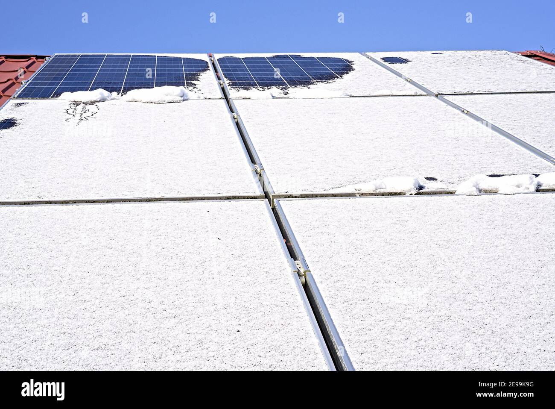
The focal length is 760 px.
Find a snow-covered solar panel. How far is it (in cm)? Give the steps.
Pixel: (308, 76)
Edge pixels: (221, 71), (421, 92)
Size in pixels = √((421 - 221)² + (92 - 71)²) = 201 px
Actual size ≈ 104.0 cm
Depth = focal length × actual size / size in pixels = 760 × 104.0 / 201 = 393.2 cm
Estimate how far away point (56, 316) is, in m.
2.24
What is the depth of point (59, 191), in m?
2.71
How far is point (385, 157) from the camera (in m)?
2.95
